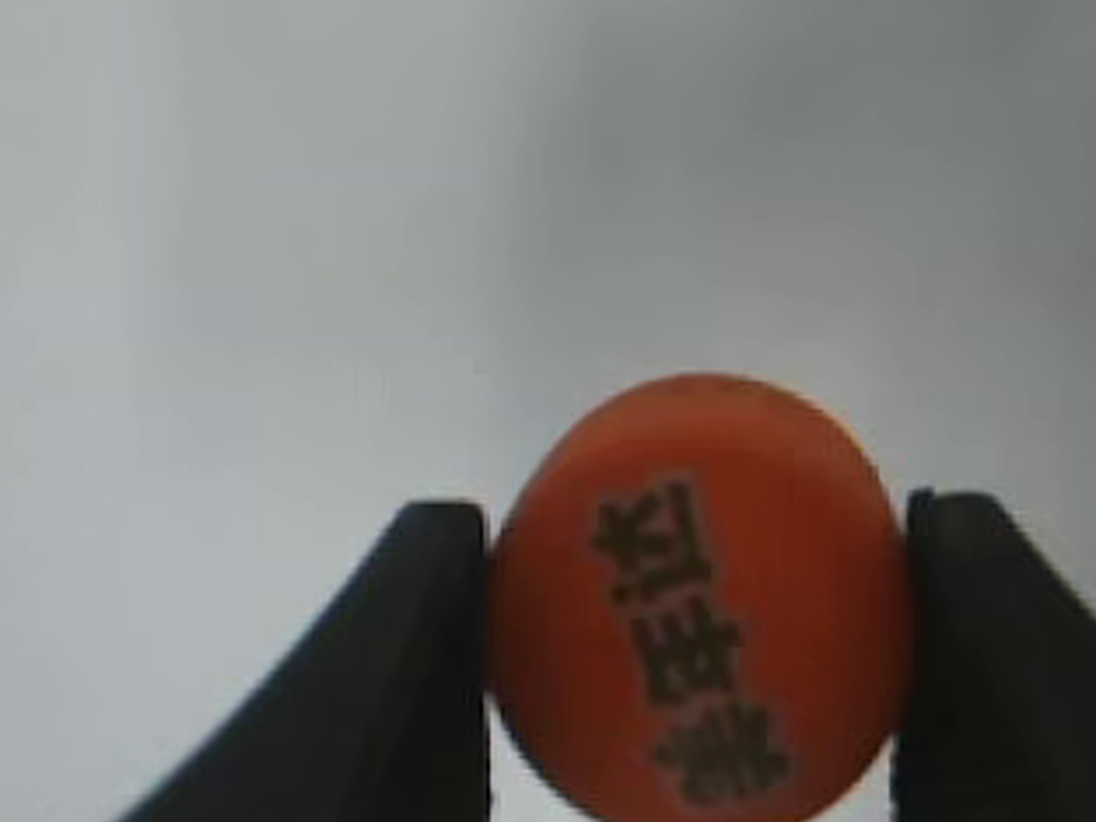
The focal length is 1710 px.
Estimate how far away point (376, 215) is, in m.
0.159
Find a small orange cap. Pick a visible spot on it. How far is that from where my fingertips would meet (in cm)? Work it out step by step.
Where the fingertips would meet: pixel (702, 635), depth ~ 12.1 cm
Small orange cap: pixel (702, 603), depth ~ 10.5 cm
Ahead = object depth - fingertip depth = 10.5 - 12.1 = -1.6 cm
Right of the fingertips ~ 0.0 cm
Down from the fingertips ~ -0.5 cm
Total distance = sqrt(ahead**2 + right**2 + down**2) = sqrt((-1.6)**2 + 0.0**2 + (-0.5)**2) = 1.7 cm
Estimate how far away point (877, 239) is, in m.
0.156
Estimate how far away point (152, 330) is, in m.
0.163
